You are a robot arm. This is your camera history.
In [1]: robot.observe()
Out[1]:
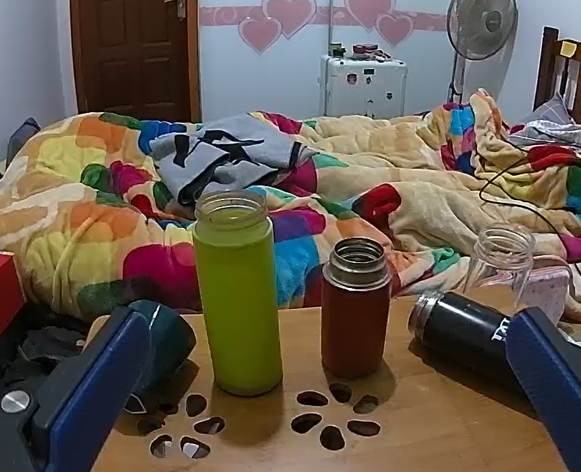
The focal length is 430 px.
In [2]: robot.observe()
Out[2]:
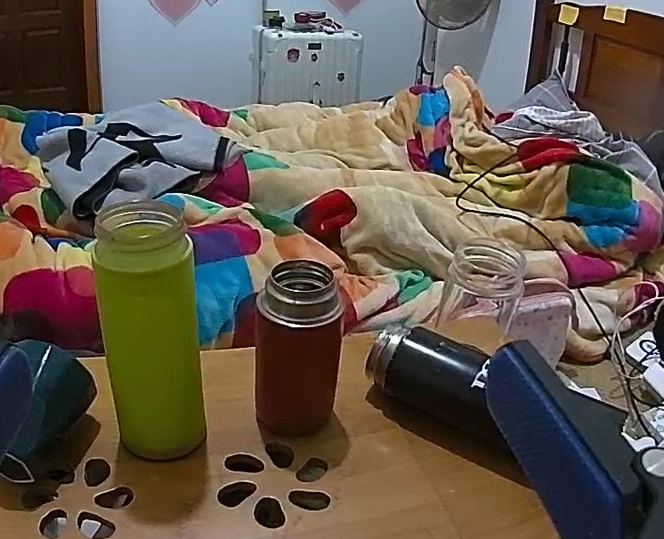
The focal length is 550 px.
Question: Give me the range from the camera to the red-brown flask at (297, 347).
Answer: 35.8 centimeters

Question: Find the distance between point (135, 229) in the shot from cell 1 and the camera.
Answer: 66.6 centimeters

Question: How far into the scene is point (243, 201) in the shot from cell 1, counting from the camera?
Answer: 32.0 centimeters

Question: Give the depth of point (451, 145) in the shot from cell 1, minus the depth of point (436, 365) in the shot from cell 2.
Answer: 67.6 centimeters

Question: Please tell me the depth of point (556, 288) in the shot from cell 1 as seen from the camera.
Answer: 60.9 centimeters

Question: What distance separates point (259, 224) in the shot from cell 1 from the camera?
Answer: 31.2 centimeters

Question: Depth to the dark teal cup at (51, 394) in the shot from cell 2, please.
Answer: 33.1 centimeters

